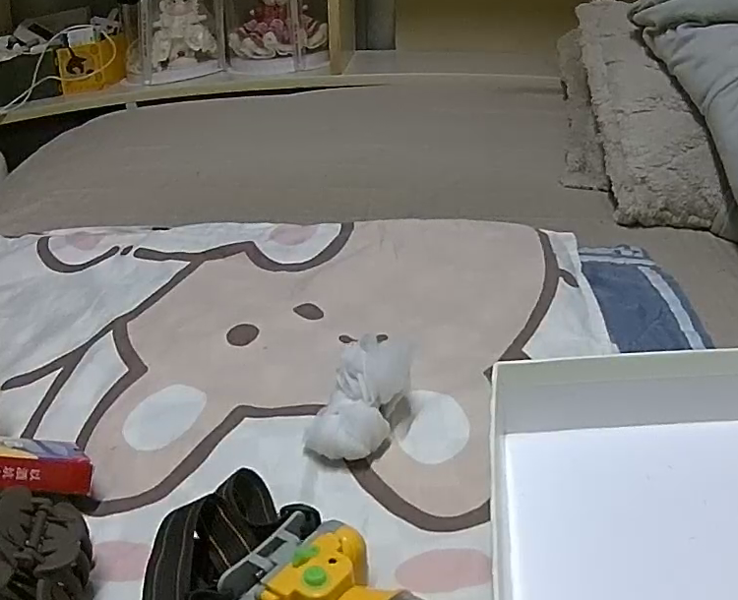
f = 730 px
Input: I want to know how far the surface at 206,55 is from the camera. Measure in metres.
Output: roughly 1.199 m
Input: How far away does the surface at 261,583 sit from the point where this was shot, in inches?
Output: roughly 11.4 in
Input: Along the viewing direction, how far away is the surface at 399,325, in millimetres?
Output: roughly 528 mm
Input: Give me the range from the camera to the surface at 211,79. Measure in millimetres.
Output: roughly 1165 mm
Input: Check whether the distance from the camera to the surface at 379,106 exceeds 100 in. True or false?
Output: false
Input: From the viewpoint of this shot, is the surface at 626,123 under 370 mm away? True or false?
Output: false
